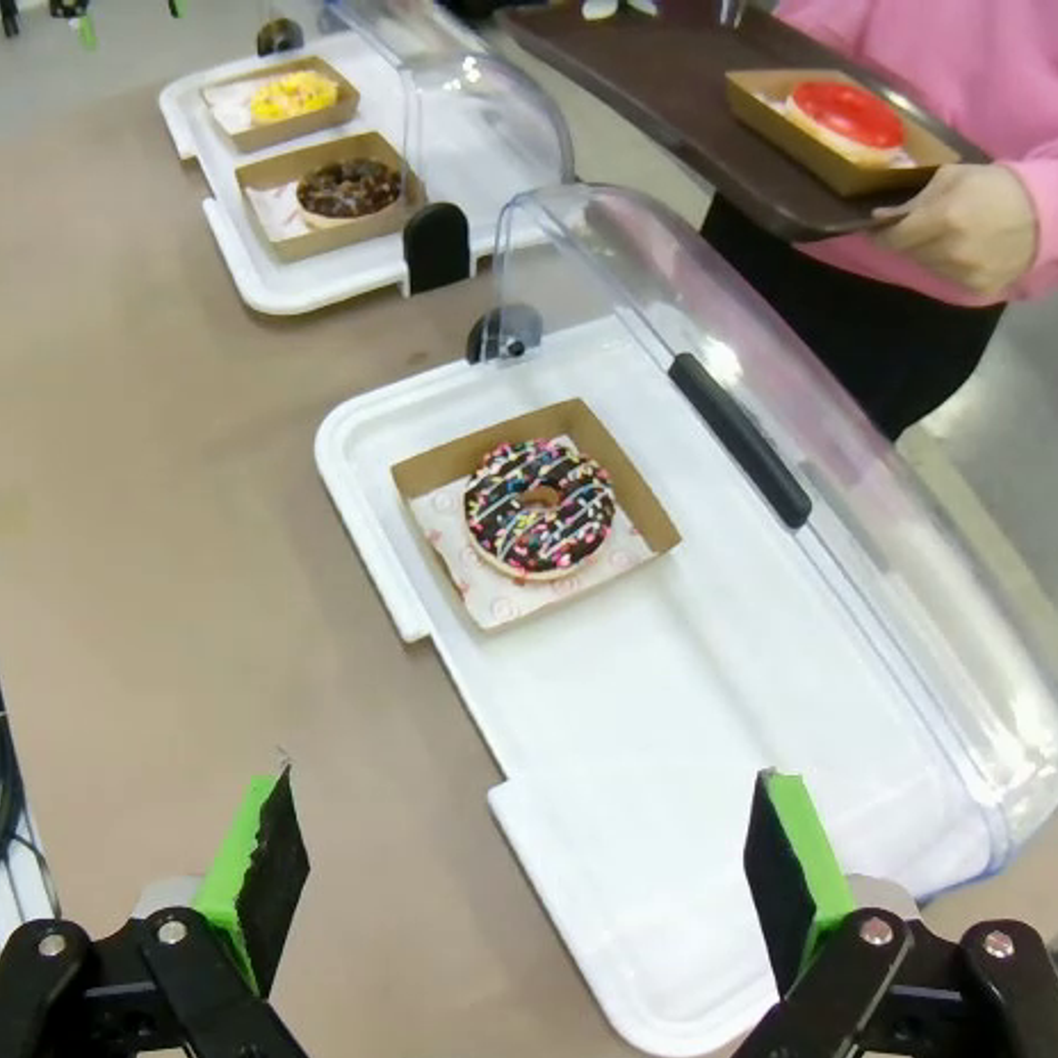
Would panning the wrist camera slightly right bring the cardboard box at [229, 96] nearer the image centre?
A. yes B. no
B. no
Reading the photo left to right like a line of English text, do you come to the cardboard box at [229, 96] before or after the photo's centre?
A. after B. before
B. before
